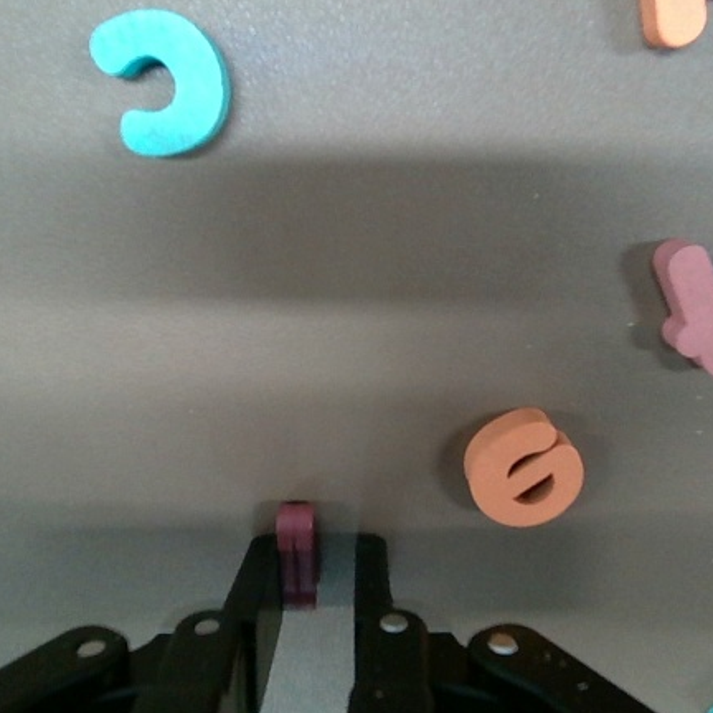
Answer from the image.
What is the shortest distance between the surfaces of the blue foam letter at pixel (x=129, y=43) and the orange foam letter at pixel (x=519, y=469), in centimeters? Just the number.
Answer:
8.3
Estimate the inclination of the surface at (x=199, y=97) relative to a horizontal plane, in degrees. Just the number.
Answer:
1
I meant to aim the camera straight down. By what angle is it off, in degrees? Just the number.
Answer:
22
